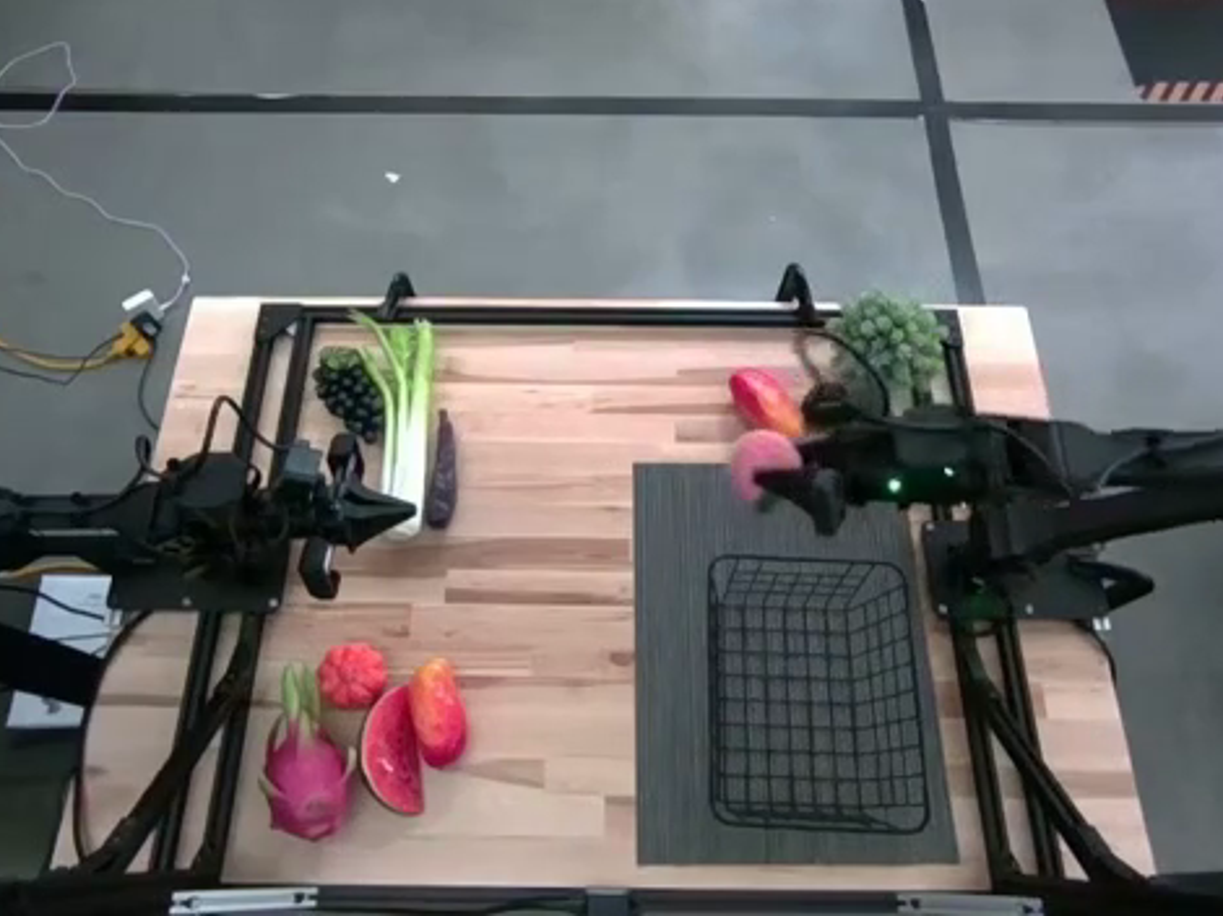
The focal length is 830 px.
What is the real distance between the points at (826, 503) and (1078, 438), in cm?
22.4
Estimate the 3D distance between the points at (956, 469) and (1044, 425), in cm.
10.7
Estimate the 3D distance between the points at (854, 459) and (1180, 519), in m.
0.331
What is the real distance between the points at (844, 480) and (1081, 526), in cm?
30.5
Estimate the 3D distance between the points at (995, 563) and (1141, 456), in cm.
22.2
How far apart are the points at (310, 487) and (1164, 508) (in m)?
0.844
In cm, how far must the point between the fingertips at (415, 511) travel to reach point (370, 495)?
5.0
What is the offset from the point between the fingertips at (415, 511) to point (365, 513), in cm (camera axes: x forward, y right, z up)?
-2.0, -4.8, -0.1
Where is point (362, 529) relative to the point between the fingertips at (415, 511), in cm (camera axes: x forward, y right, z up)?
-0.5, -5.4, -1.9
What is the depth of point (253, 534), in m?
0.862
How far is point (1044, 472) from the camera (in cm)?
70.9
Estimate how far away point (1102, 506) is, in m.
0.857
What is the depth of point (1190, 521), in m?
0.809
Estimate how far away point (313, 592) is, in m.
0.827
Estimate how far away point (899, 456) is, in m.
0.766
